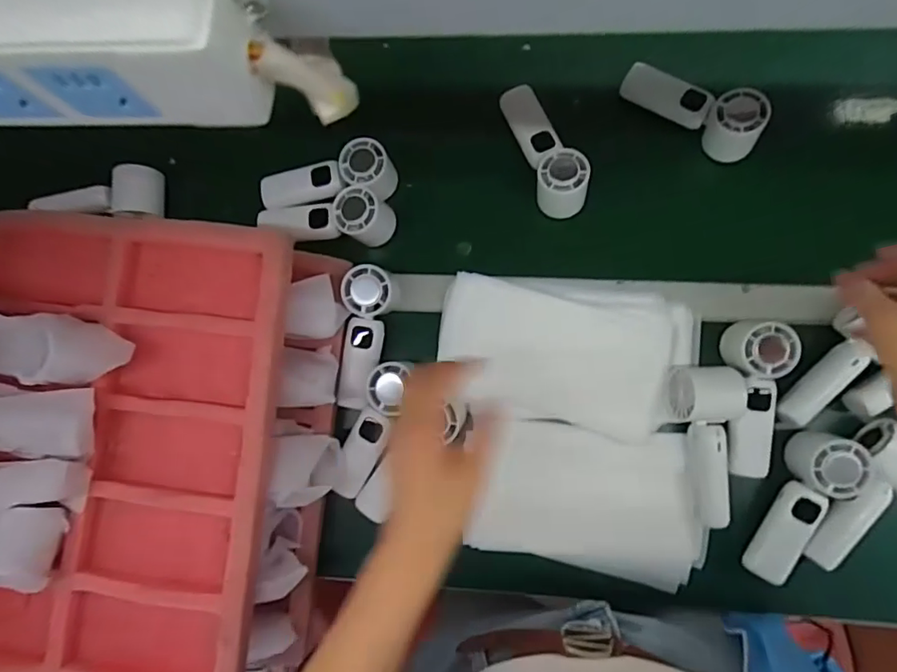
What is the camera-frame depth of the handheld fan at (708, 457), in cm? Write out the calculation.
Edges: (711, 367), (711, 529)
Physical span across the line of sight ≈ 16.0 cm
Span in the image = 529 − 367 = 162 px
Focal length ≈ 530 px
Depth = focal length × physical span ÷ span in the image = 530 × 16.0 ÷ 162 = 52.3 cm
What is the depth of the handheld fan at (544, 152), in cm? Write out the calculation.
Edges: (523, 84), (574, 216)
Physical span across the line of sight ≈ 15.4 cm
Span in the image = √((574 − 523)² + (216 − 84)²) = 142 px
Depth = focal length × physical span ÷ span in the image = 530 × 15.4 ÷ 142 = 57.5 cm
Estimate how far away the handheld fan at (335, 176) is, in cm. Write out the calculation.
Edges: (259, 184), (397, 173)
Physical span across the line of sight ≈ 15.8 cm
Span in the image = √((397 − 259)² + (184 − 173)²) = 138 px
Depth = focal length × physical span ÷ span in the image = 530 × 15.8 ÷ 138 = 60.7 cm
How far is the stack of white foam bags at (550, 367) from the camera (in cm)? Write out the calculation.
Edges: (439, 328), (689, 363)
Physical span across the line of sight ≈ 27.1 cm
Span in the image = √((689 − 439)² + (363 − 328)²) = 252 px
Depth = focal length × physical span ÷ span in the image = 530 × 27.1 ÷ 252 = 57.0 cm
